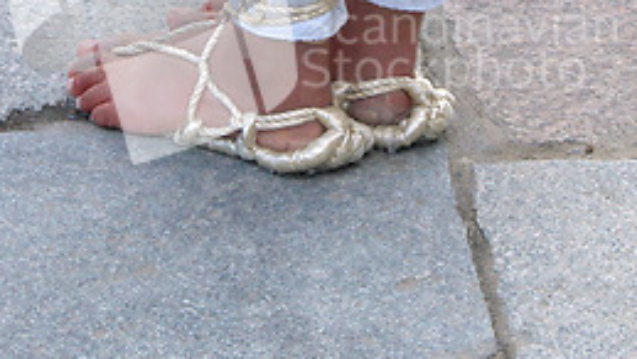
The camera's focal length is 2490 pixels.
1. How far does the camera sit from the white trouser cuff near (301, 28)? Reply in plain English.
6.5 feet from the camera.
2. What's the distance to the grey stone slab near (210, 281) from the camera position? Reply in plain English.
The grey stone slab near (210, 281) sits about 6.4 feet away.
3. Is the camera more than 3 feet away from the rope sandal near (249, 126)?
yep
4. What's the 3D distance the point at (502, 343) to the rope sandal near (249, 126)? Reply in plain English.
Estimated: 0.9 feet.
5. What depth would a depth sensor at the camera report for the point at (92, 343)? Reply in plain English.
It's 6.2 feet away.
6. How far into the scene is the point at (318, 306), counting from the camera? Reply in plain English.
Around 6.3 feet.
7. the depth at the point at (30, 143)? Reply in plain English.
That's 6.8 feet.
8. Estimate the distance from the camera to the point at (502, 343). Reply in plain English.
The point at (502, 343) sits about 6.3 feet away.
